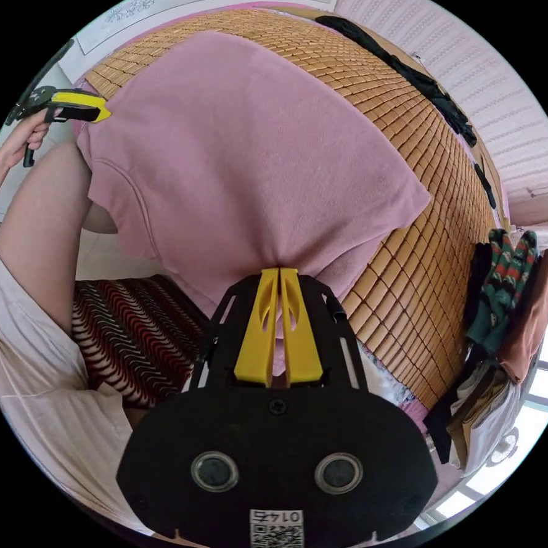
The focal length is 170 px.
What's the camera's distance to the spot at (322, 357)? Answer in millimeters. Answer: roughly 64 mm
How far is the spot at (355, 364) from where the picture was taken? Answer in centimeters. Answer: roughly 6.0 cm
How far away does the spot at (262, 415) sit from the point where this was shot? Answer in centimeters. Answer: roughly 4.2 cm
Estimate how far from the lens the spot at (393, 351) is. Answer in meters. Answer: roughly 0.222 m
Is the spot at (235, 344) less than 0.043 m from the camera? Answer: no
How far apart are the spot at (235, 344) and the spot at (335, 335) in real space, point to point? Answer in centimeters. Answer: roughly 4.4 cm
